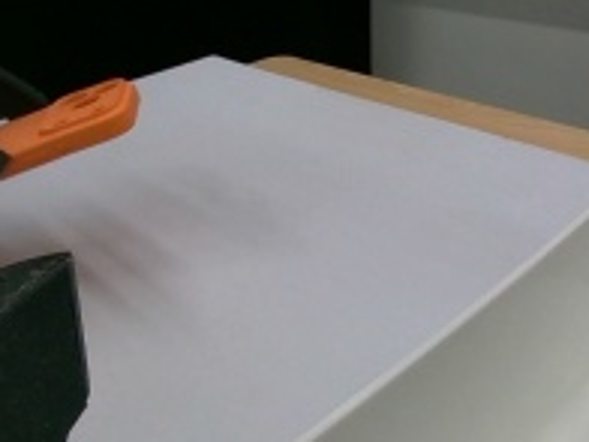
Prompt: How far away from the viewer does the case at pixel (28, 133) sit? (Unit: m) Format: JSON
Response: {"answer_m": 0.349}

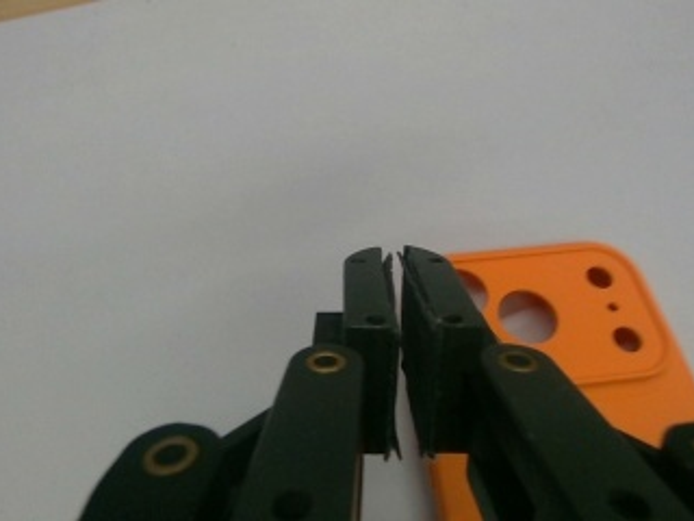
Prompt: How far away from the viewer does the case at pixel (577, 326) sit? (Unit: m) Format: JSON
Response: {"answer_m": 0.137}

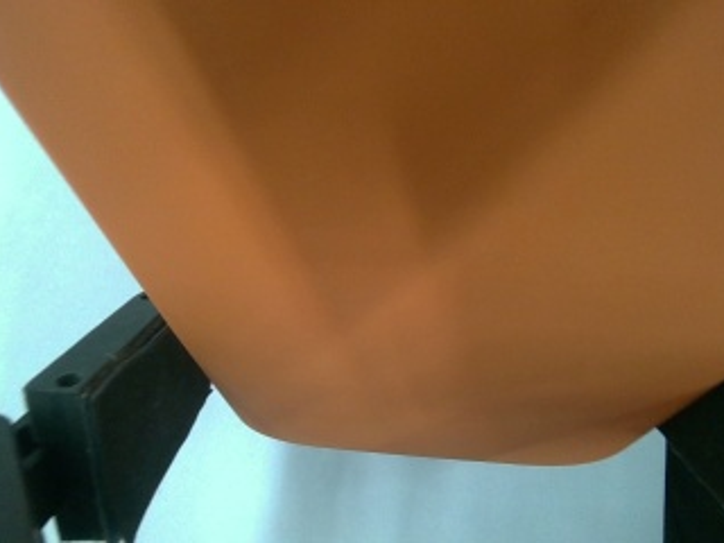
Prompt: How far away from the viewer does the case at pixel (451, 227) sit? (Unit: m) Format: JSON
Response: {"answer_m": 0.047}

